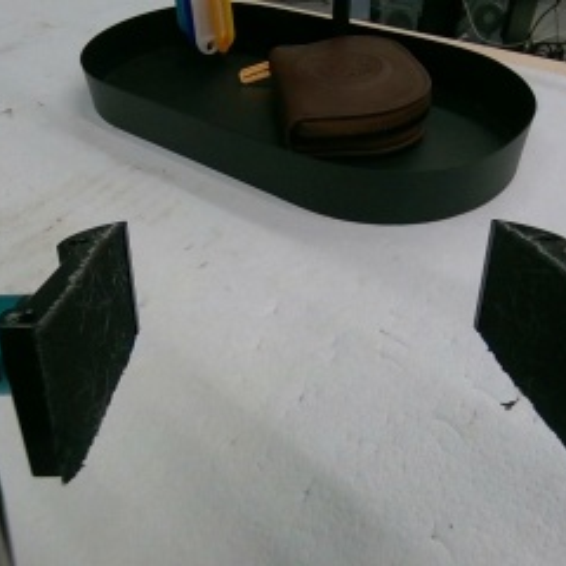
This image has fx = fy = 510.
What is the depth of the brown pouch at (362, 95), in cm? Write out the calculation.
True size ≈ 8.1 cm
Endpoints: (279, 95), (428, 95)
Size in the image = 428 − 279 = 149 px
Depth = focal length × true size ÷ size in the image = 510 × 8.1 ÷ 149 = 27.7 cm
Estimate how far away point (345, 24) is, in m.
0.337
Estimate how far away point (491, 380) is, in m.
0.179
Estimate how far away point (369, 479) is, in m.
0.157
